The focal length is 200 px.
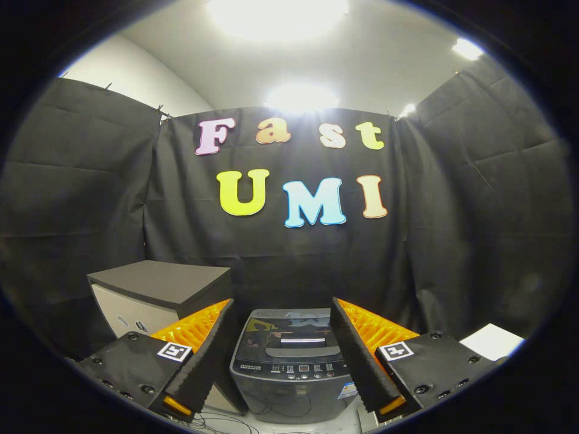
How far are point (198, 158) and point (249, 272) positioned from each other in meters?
0.881

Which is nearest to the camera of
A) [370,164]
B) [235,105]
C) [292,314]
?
[292,314]

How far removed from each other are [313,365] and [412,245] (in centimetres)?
93.4

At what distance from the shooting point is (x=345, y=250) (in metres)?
1.067

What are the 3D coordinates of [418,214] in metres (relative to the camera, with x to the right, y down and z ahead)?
(0.737, -0.026, 0.961)

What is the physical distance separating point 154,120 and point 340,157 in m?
1.360

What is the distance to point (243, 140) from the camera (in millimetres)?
1197

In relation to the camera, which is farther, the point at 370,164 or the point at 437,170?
the point at 370,164

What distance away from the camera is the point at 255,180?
114.8 centimetres

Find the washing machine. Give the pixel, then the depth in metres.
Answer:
(292, 362), 0.362 metres

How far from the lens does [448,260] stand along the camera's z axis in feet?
2.420

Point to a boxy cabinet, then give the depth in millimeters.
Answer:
(156, 295), 311 millimeters

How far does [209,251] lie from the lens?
1.066m

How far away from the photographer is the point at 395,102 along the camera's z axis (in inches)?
80.14

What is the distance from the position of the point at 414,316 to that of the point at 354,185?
3.295 feet

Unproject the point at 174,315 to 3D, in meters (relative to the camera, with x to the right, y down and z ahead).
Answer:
(-0.232, 0.224, 0.298)

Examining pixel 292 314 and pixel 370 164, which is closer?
pixel 292 314

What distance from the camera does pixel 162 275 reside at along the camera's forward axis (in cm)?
45.3

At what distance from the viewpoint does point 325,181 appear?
3.694 feet
